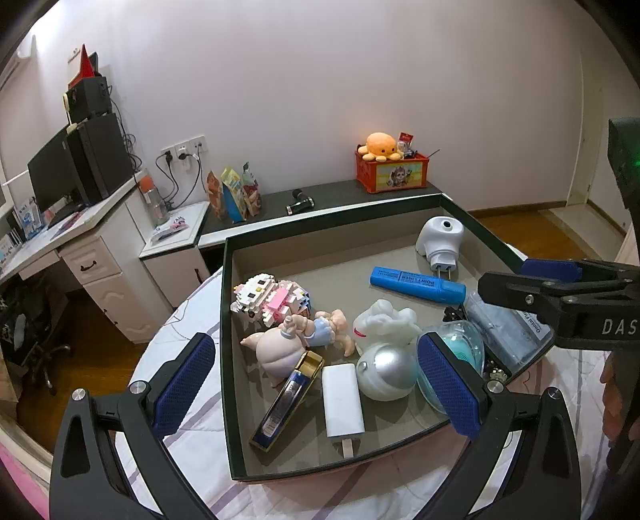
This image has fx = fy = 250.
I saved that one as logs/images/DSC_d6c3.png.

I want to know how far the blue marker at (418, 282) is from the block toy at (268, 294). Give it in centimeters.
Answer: 14.7 cm.
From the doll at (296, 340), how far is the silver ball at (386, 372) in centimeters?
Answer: 6.8 cm.
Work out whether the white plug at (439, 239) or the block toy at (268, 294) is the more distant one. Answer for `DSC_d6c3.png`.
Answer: The white plug.
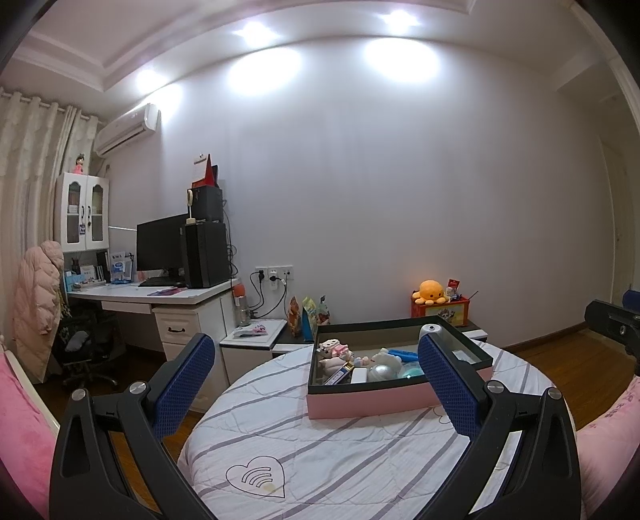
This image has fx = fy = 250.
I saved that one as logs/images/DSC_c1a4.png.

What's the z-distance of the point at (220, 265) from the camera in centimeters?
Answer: 141.7 cm.
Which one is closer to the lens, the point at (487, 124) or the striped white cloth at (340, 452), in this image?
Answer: The striped white cloth at (340, 452).
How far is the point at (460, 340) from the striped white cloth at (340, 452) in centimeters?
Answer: 30.3 cm.
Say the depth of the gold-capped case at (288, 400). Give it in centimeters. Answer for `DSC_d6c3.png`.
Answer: 14.4 cm.
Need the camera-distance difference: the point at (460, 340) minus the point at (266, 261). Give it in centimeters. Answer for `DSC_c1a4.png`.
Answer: -117.8 cm.
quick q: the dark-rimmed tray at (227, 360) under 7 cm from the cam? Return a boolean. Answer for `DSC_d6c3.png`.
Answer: False
